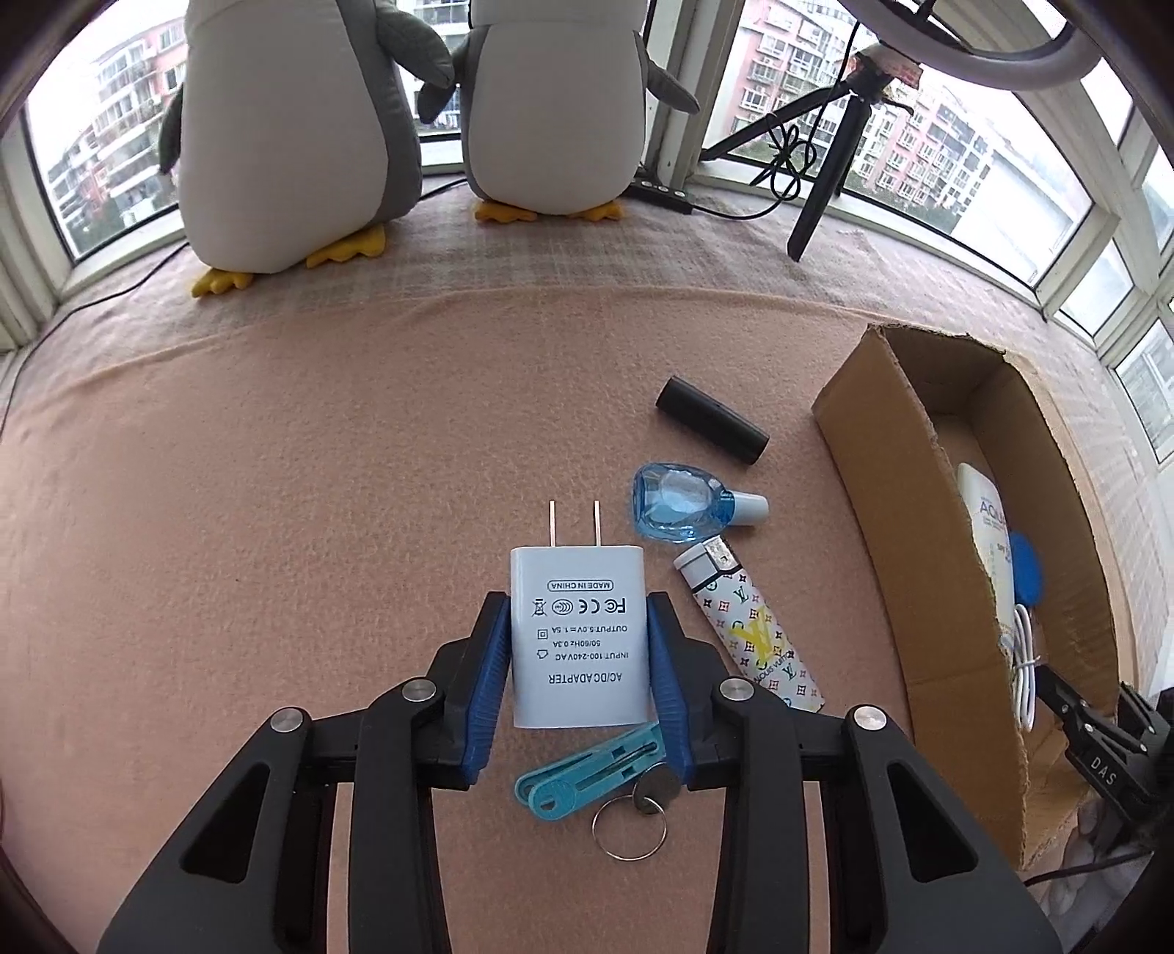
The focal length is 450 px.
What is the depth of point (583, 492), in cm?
17.5
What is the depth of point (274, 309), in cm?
20.9
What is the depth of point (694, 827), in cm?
12.1
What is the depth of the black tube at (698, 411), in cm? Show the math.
Physical size ≈ 5.1 cm
Opposite edges: (662, 389), (763, 452)
Size in pixels = √((763 - 662)² + (452 - 389)²) = 119 px
Depth = focal length · physical size / size in pixels = 450 · 5.1 / 119 = 19.3 cm
